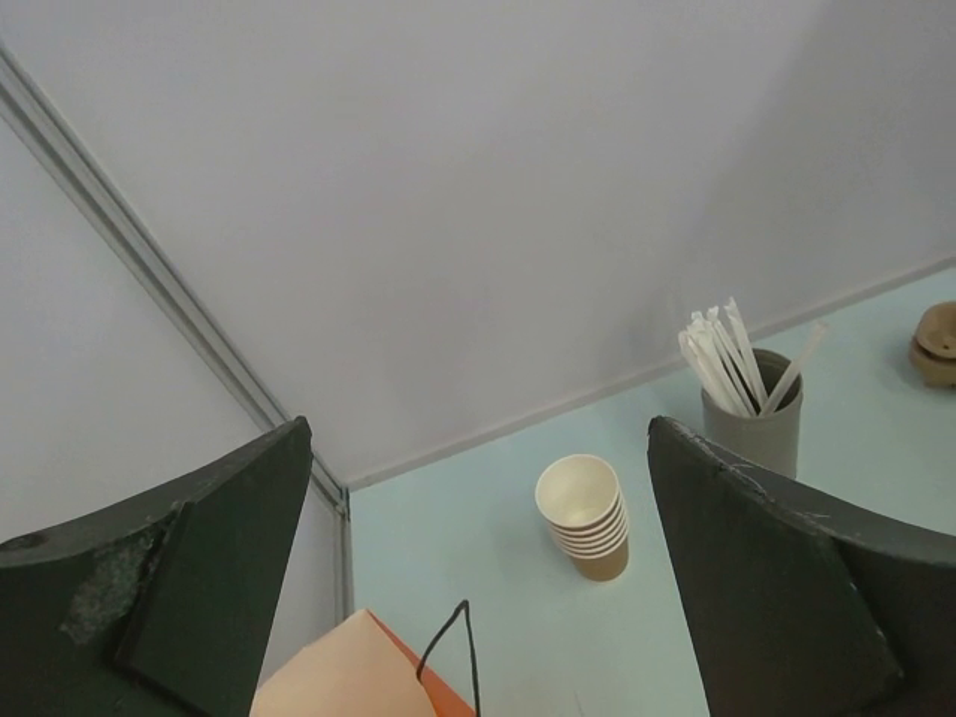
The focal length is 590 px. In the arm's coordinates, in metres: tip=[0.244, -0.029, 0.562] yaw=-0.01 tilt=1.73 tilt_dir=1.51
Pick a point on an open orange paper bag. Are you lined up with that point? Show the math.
Open orange paper bag: pixel (375, 680)
Where the gripper would land, going straight down: below the picture
Offset right in the picture ≈ -0.205 m
Offset up in the picture ≈ 0.089 m
Picture right, in the arm's axes = (cos(yaw), sin(yaw)) = (cos(-0.01), sin(-0.01)) = (1.000, -0.010)
Picture up, in the arm's axes = (-sin(yaw), cos(yaw)) = (0.010, 1.000)
Move = offset right × picture right + offset up × picture up = -0.205 × (1.000, -0.010) + 0.089 × (0.010, 1.000) = (-0.204, 0.091) m
New position = tip + move = (0.244, -0.029) + (-0.204, 0.091) = (0.040, 0.062) m
Distance to move = √((-0.204)² + 0.091²) = 0.223 m
Lined up (within 0.02 m)? 0.223 ≥ 0.02, so no
